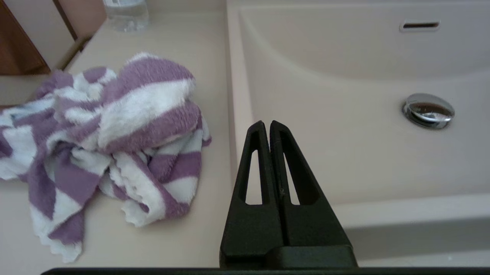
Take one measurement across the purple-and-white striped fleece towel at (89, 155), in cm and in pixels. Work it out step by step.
True size ≈ 14.8 cm
Edges: (27, 182), (199, 109)
Size in the image = √((199 - 27)² + (182 - 109)²) = 187 px
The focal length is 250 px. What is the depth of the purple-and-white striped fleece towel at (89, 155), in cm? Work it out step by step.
Depth = focal length × true size / size in the image = 250 × 14.8 / 187 = 19.8 cm
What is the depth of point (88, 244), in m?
0.184
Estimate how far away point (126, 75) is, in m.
0.191
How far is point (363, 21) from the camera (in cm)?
39.9
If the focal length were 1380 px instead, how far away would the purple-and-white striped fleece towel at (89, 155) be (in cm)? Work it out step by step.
Depth = focal length × true size / size in the image = 1380 × 14.8 / 187 = 109.2 cm
